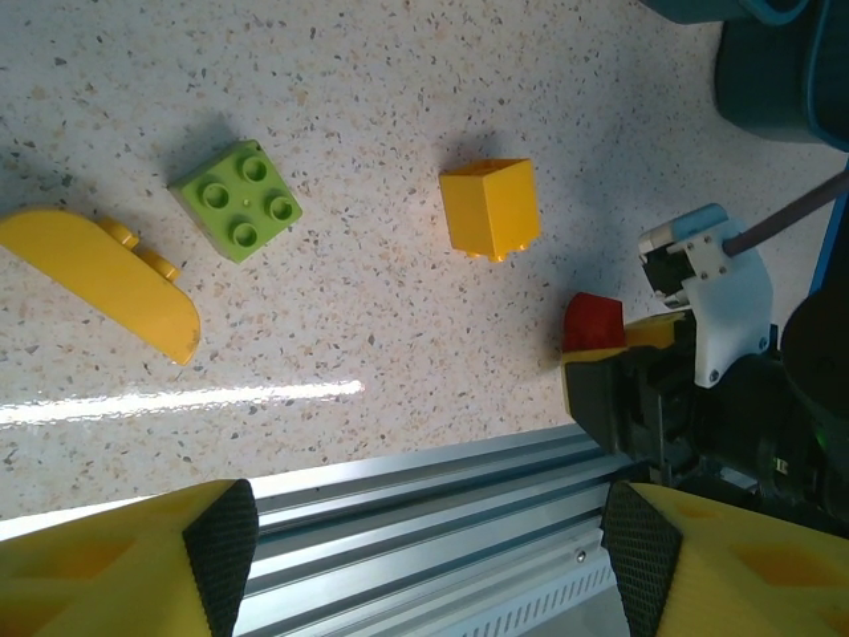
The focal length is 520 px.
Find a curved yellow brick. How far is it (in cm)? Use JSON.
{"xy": [84, 255], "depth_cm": 14.4}
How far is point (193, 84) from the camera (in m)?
0.178
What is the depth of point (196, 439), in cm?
20.9
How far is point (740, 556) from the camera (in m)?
0.066
